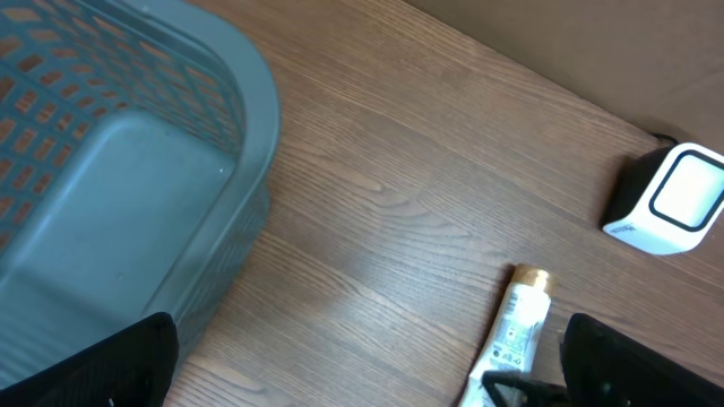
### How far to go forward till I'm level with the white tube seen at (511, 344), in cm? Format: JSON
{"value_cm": 23.9}

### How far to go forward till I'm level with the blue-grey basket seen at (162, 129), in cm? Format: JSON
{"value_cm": 37.2}

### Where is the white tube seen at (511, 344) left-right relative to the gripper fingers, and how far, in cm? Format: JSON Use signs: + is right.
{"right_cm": 17.1}

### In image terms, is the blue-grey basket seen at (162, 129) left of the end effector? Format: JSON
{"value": true}

